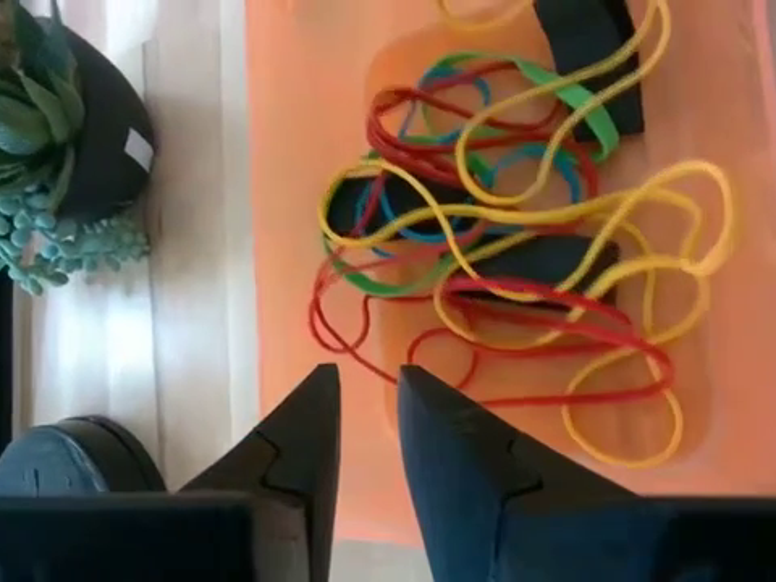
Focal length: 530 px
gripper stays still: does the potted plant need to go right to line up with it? yep
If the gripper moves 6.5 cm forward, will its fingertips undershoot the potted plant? yep
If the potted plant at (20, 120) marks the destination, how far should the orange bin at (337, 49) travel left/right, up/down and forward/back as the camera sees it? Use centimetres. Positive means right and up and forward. (-12.2, -4.1, -3.0)
